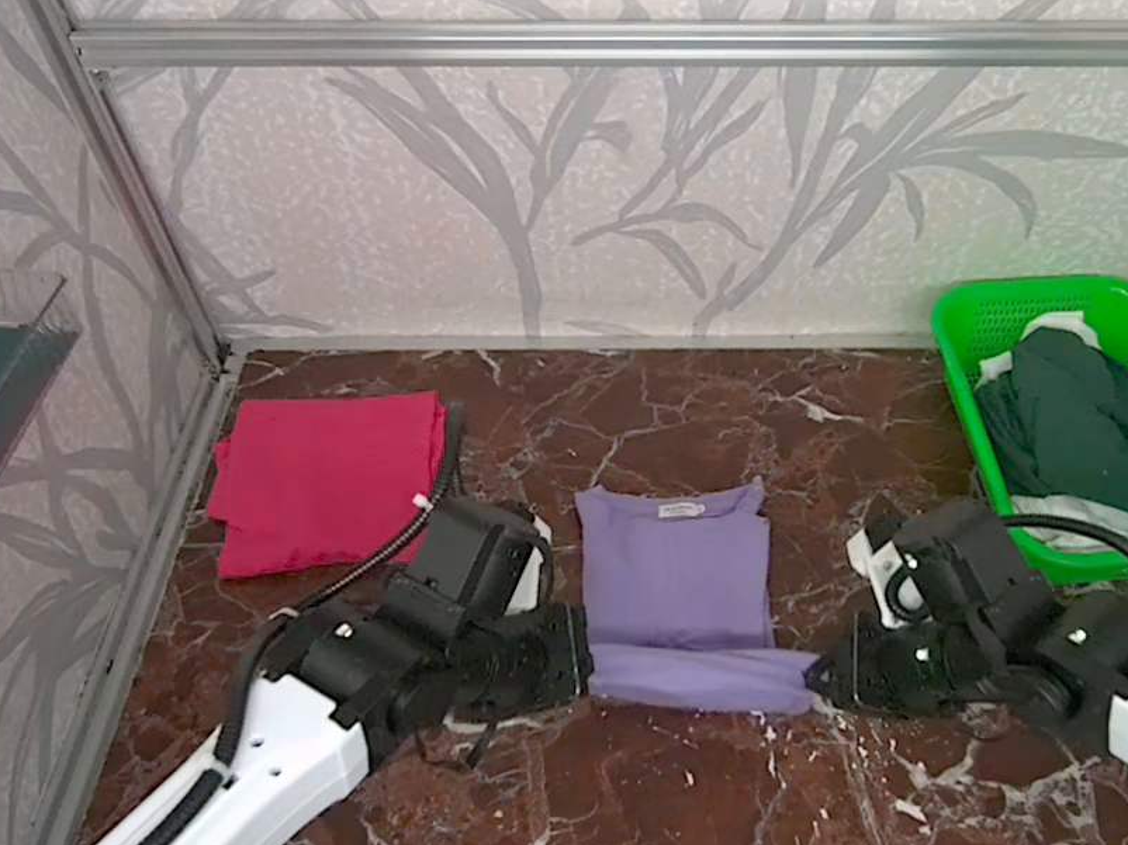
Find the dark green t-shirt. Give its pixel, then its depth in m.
(1066, 408), 1.024 m
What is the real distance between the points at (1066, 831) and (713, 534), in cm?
41.5
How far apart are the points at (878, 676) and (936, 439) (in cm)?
50.6
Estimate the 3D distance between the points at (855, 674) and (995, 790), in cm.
29.1
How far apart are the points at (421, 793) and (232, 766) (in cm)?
43.9
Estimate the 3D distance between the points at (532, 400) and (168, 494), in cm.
42.1
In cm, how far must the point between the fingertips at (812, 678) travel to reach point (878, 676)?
10.3
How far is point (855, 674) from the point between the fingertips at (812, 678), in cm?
10.9
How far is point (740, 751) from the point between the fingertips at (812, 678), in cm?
15.1
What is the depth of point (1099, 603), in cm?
59.6
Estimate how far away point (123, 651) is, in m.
1.027
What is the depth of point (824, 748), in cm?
92.5
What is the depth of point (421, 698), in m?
0.549
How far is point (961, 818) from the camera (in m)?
0.882
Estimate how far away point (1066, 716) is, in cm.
57.2
